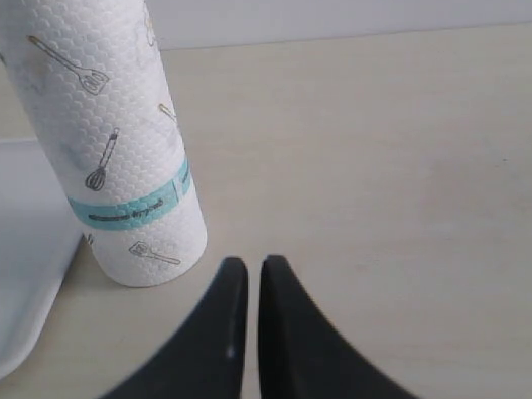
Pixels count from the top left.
Along the gripper's axis, how far is the roll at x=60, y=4 ahead of the jaws? Use a full sentence.

Depth-wise, along the approach, the roll lies in front of the fingers by 5.4 inches.

If I wanted my jaws lined up with the roll, how far would I slide sideways? Use a full sentence.

The off-center distance of the roll from the gripper centerline is 3.4 inches left.

how far ahead of the gripper tips is the tray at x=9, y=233 along its axis
Use a full sentence.

For the fingertips to be even with the tray, the arm must advance 10.1 inches.

